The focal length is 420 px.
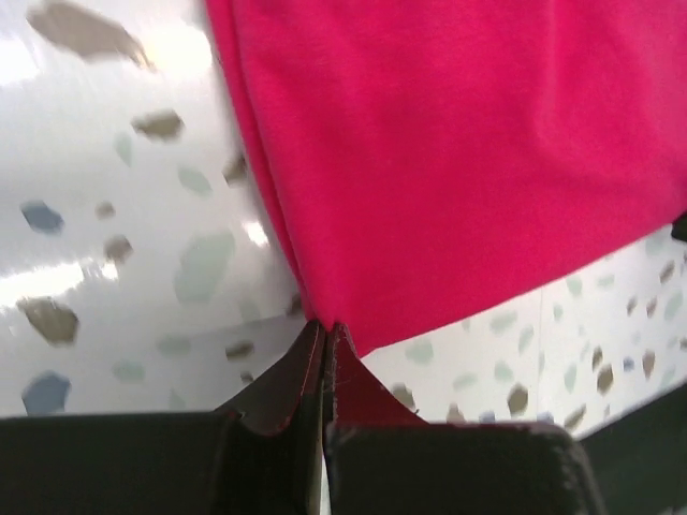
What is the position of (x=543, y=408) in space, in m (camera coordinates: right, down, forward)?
(0.109, 0.083, 0.234)

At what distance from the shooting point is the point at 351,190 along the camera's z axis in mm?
144

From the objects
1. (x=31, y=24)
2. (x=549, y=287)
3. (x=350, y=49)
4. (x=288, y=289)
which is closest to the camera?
(x=31, y=24)

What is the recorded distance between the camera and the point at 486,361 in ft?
0.673

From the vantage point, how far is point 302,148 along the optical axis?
13.4 centimetres

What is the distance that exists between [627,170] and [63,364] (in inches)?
8.77

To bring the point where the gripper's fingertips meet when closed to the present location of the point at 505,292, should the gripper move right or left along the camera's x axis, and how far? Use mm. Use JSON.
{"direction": "right", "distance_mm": 72}

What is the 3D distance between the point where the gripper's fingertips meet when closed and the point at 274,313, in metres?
0.021

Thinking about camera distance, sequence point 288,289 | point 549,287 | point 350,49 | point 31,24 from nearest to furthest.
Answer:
point 31,24 < point 350,49 < point 288,289 < point 549,287

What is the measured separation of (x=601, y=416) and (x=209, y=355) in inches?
9.69

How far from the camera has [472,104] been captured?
0.146 metres

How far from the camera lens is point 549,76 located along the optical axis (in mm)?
153

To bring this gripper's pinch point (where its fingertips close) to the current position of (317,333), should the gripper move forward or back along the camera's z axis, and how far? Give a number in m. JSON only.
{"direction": "back", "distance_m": 0.021}

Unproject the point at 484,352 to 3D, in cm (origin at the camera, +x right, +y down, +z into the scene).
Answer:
(6.5, 4.4, 20.3)

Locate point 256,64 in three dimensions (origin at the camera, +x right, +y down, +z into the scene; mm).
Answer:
(-28, -58, 123)

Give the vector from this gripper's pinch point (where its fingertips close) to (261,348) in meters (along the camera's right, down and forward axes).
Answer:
(-0.025, 0.008, 0.006)

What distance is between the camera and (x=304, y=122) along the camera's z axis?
132mm

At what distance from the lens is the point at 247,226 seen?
140 millimetres

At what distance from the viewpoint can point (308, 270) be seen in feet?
0.473

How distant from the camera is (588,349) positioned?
0.237 metres

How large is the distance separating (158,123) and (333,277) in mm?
73

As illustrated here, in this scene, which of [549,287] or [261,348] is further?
[549,287]

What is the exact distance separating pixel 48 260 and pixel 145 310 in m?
0.030

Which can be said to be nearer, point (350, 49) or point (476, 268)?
point (350, 49)

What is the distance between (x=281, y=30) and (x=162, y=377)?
0.388 ft

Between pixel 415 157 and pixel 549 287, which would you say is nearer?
pixel 415 157
